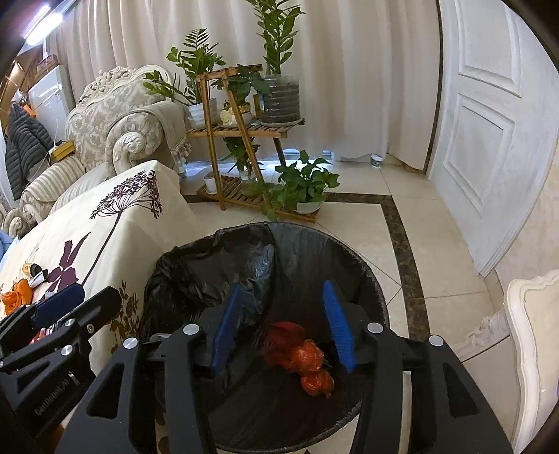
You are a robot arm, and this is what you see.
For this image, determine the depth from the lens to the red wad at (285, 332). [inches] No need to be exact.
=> roughly 9 in
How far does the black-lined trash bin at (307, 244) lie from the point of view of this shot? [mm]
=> roughly 261 mm
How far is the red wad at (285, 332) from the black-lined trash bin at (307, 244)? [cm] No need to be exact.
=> roughly 11 cm
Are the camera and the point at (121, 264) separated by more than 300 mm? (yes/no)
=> no
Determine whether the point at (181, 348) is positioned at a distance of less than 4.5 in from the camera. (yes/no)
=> yes
